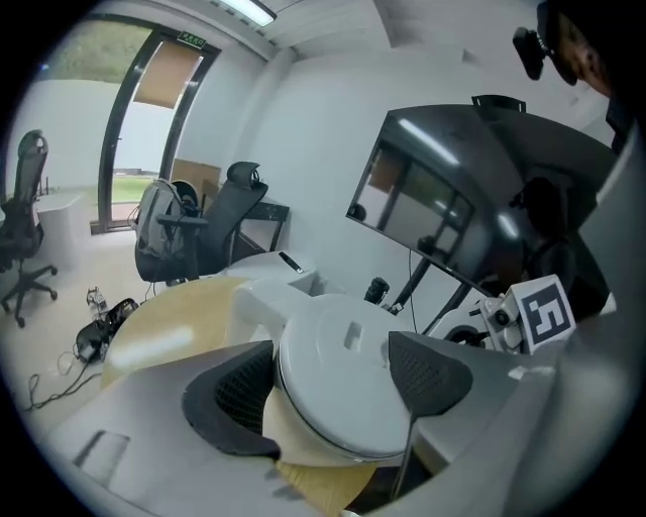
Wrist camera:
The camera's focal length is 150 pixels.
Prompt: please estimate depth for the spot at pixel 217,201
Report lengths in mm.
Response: 929

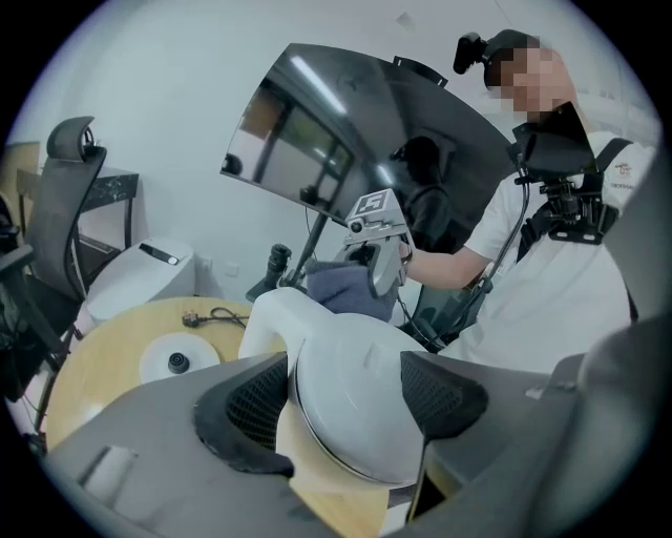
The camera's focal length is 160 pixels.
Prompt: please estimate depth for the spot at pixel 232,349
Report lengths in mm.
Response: 265

